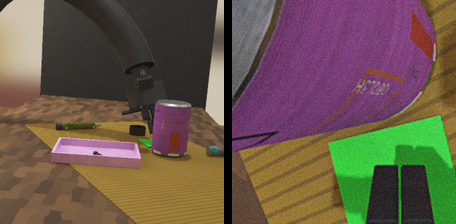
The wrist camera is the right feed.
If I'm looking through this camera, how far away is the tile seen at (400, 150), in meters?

0.129 m.

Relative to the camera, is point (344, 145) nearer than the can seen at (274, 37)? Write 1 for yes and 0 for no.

0

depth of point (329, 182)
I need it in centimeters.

15.6 cm.

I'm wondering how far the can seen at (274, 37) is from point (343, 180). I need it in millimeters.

125 mm.

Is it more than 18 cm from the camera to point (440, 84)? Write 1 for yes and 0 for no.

0

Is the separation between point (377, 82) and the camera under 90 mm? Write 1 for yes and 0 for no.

1

